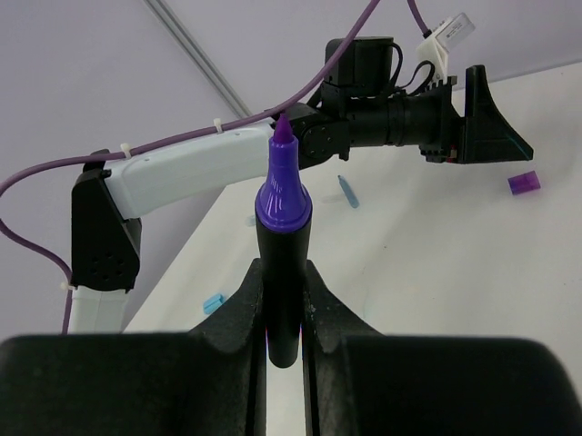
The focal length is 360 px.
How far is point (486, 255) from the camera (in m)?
0.415
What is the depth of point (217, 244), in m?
0.779
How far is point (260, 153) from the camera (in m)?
0.374
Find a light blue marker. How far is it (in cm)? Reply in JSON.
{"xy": [346, 188], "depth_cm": 63.6}
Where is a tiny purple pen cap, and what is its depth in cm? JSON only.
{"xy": [284, 202], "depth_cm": 9.2}
